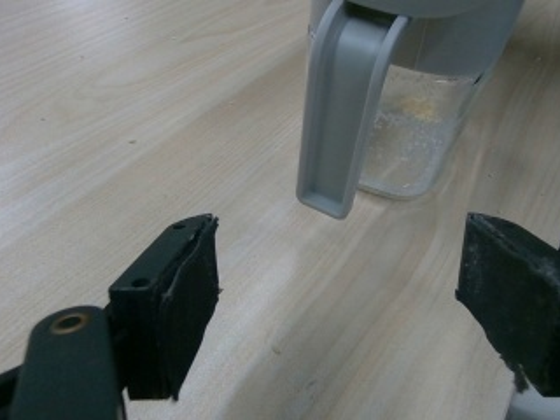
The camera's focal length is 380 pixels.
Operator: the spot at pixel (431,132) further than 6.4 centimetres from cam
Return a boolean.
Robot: True
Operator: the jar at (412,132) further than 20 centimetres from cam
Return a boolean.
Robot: False
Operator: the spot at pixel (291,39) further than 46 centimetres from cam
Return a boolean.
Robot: False
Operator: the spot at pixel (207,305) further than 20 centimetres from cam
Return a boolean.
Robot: False
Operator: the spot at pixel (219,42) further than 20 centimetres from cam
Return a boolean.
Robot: True
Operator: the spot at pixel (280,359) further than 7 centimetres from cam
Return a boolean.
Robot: True
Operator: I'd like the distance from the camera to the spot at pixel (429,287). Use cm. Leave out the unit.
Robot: 15.2
